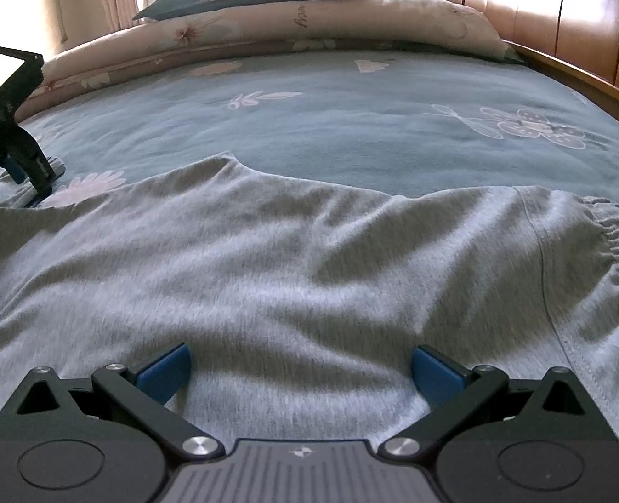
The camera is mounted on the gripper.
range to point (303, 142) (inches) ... 13
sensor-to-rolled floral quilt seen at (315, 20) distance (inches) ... 30
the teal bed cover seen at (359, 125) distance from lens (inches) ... 14
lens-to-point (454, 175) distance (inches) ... 10
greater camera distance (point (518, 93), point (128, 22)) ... point (128, 22)
